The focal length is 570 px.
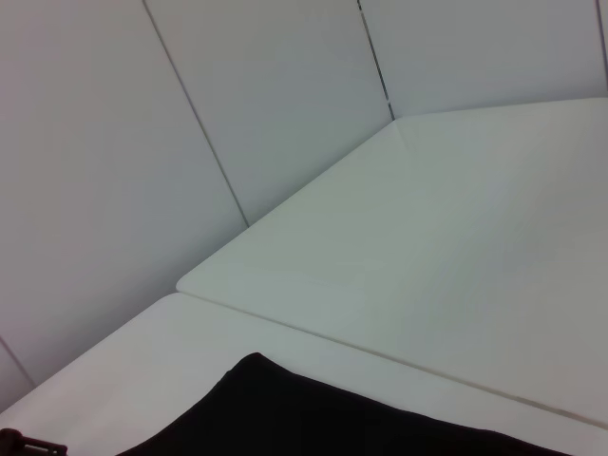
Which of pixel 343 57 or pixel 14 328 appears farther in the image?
pixel 343 57

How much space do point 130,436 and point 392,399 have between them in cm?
27.1

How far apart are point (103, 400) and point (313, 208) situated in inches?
16.57

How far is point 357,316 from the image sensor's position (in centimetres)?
60.7

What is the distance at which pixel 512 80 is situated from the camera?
0.95 metres

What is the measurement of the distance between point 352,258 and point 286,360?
0.602 feet

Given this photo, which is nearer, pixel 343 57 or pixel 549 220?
pixel 549 220

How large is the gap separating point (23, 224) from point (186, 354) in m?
0.29

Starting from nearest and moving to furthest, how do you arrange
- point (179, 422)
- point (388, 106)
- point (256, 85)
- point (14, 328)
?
point (179, 422), point (14, 328), point (256, 85), point (388, 106)

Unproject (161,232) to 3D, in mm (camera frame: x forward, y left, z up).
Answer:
(883, 228, -4)

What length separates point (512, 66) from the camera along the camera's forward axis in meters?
0.94

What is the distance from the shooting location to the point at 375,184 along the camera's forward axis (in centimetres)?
90.2

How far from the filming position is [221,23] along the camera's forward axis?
0.89 meters

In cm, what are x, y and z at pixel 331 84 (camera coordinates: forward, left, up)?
(104.6, -3.9, 26.4)

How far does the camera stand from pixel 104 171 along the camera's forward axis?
81.7 centimetres

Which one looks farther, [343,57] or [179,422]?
[343,57]

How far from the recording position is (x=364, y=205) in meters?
0.85

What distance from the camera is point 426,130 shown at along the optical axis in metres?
1.03

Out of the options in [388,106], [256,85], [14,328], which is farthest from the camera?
[388,106]

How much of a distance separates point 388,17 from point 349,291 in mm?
591

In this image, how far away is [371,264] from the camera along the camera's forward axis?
27.16 inches

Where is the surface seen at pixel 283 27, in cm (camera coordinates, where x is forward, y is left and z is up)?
(96.4, 4.4, 33.7)

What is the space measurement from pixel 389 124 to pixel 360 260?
1.662ft
